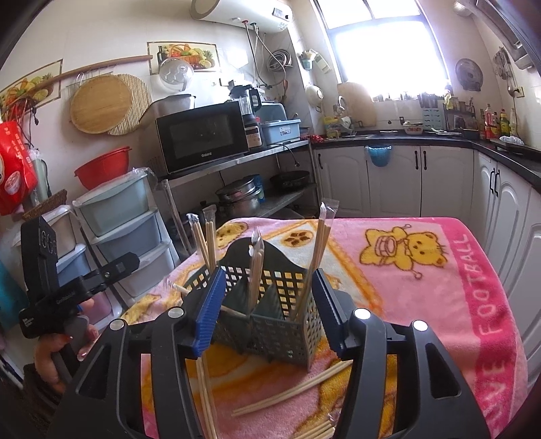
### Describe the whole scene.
This is a kitchen with a table covered by a pink cloth with cartoon bear faces, and a dark utensil holder stands on it with several utensils inside and others lying nearby. Behind it are a metal shelf with a microwave, stacked plastic bins, and white cabinets below a bright window. Dark gripper fingers reach in from the bottom of the view, and a hand holds another black device at the left.

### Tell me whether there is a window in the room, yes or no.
Yes, there is.

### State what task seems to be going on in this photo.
A gripper seems to be sorting or picking up utensils around a dark holder on a table.

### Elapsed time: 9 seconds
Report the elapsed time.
The elapsed time is 9 seconds.

### Please report the distance between the lens and the dark perforated caddy near (280,324).
195mm

